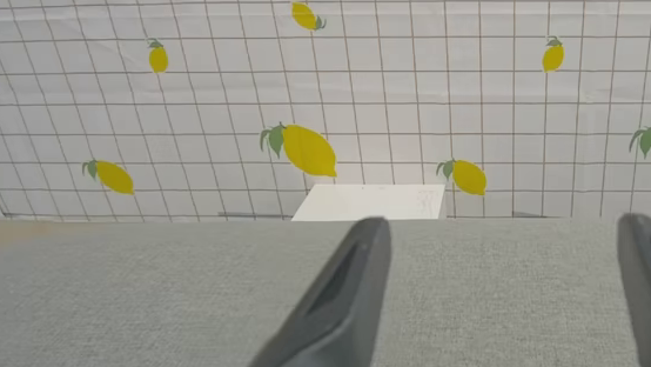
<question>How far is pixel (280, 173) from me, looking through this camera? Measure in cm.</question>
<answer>roughly 101.2 cm</answer>
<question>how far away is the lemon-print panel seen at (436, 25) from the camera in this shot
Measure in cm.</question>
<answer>roughly 82.7 cm</answer>
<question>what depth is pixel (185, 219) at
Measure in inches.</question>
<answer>roughly 43.5 in</answer>
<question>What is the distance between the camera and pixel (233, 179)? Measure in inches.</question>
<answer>roughly 41.0 in</answer>
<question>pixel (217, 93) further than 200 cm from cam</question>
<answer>no</answer>
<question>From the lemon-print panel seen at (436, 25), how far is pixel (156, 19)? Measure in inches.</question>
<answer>roughly 16.4 in</answer>
